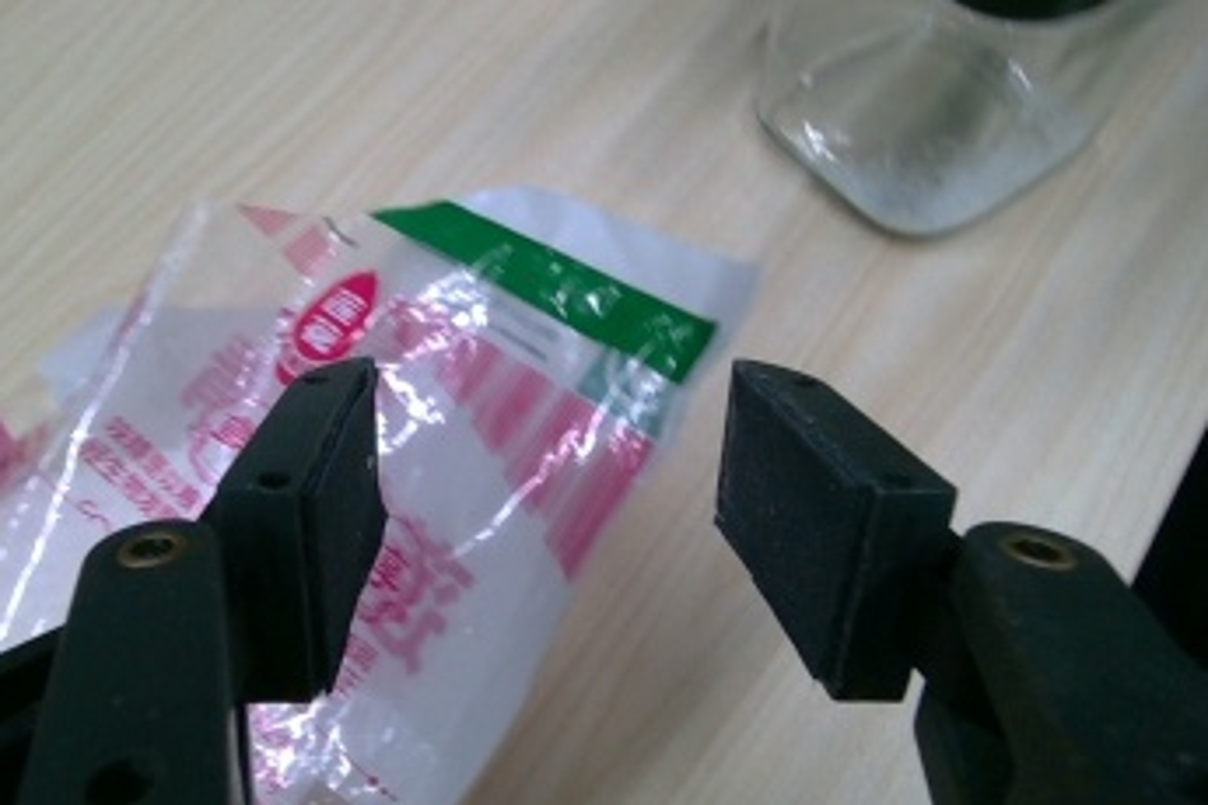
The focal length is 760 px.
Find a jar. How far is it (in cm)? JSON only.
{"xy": [929, 96], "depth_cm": 22.2}
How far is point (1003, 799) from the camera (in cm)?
6.2
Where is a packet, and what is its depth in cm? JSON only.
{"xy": [537, 320], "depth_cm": 14.3}
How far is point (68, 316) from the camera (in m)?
0.226
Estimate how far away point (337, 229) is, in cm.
17.1
